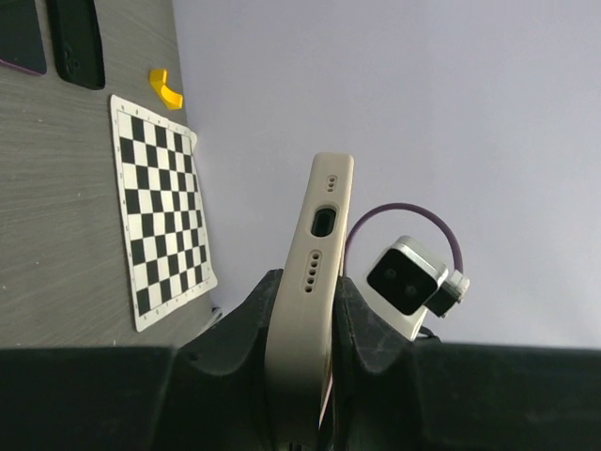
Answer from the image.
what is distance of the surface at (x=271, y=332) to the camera 0.087 m
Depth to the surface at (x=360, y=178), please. 0.858 m
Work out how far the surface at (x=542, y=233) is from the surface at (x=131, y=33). 0.859 m
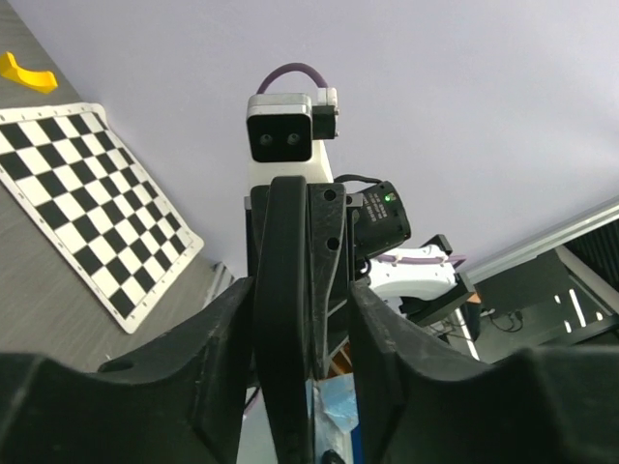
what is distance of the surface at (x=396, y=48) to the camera 0.737 m
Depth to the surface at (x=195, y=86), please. 0.764 m
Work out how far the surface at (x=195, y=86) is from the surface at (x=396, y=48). 0.367 m
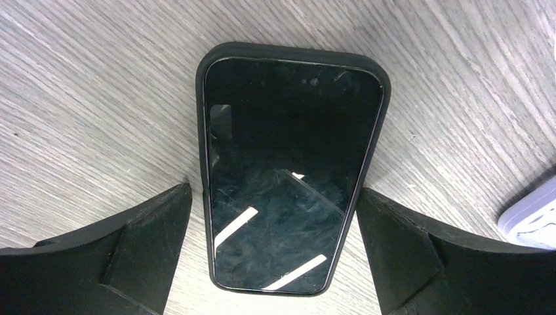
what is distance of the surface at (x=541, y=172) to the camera 0.142 m
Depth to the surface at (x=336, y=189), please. 0.140 m
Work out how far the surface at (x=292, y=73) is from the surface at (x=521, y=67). 0.094 m
